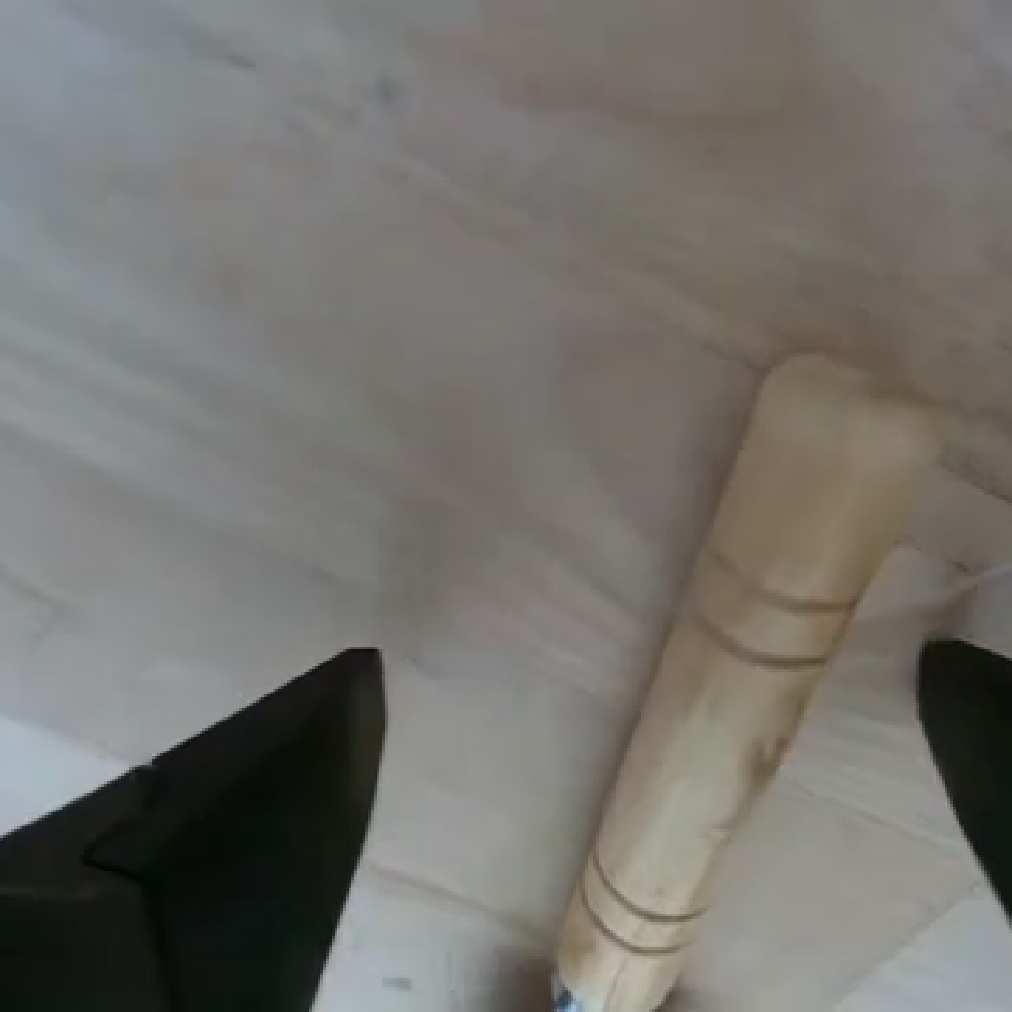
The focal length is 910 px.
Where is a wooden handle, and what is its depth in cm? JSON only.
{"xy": [841, 445], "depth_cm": 8.2}
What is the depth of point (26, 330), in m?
0.09
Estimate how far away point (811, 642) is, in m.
0.09
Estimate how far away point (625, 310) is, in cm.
8.4
